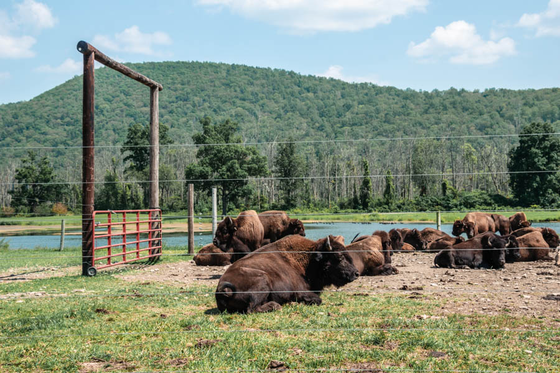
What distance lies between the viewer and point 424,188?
18.9 meters

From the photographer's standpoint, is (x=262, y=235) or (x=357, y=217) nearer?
(x=262, y=235)

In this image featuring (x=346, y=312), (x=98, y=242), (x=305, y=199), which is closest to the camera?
(x=346, y=312)

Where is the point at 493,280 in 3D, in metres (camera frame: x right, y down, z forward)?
(4.79, 2.12, 10.61)

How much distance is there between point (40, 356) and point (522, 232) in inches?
587

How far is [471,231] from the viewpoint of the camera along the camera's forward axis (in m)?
18.4

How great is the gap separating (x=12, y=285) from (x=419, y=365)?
9671 millimetres

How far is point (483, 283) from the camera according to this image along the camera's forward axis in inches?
401

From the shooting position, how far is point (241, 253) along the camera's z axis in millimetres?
12398

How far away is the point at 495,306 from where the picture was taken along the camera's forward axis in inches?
301

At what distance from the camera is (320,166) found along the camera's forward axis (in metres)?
42.3

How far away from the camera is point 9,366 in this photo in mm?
4812

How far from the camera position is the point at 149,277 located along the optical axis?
12.0 meters

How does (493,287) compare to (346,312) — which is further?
(493,287)

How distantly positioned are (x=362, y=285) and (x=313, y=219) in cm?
543

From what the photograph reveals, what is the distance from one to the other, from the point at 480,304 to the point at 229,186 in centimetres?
1150

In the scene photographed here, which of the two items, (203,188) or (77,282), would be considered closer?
(77,282)

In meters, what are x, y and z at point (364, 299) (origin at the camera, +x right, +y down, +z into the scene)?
(1.52, 2.03, 8.46)

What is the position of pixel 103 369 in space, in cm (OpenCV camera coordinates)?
(-175, 182, 468)

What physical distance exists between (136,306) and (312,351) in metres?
4.01

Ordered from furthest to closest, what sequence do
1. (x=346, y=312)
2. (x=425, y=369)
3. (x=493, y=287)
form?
(x=493, y=287), (x=346, y=312), (x=425, y=369)

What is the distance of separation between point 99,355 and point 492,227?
18.8 m

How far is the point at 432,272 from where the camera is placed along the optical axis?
1217 centimetres
